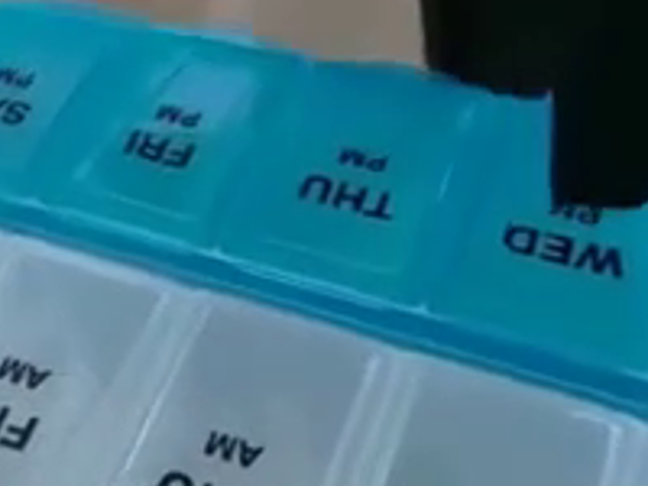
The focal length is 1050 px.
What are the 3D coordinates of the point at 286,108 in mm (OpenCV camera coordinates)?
(-7, -21, 174)

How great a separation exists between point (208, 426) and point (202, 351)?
0.039ft

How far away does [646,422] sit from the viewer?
0.146 m

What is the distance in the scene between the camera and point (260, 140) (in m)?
0.169

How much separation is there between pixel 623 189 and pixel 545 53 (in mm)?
19

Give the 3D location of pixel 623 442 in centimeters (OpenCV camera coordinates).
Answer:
(3.7, 2.6, 14.4)

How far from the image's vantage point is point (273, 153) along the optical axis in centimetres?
16.7

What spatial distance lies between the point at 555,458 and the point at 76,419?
0.061 metres

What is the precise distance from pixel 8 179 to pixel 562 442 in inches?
3.45

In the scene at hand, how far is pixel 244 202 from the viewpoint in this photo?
0.160 meters

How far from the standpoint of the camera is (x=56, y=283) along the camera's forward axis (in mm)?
151

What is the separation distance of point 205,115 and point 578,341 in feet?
0.215

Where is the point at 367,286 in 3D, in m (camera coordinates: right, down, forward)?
(0.005, 0.006, 0.152)

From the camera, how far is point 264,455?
0.136 meters

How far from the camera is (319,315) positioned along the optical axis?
0.500 feet

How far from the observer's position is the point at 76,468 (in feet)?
0.433

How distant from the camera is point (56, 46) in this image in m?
0.180
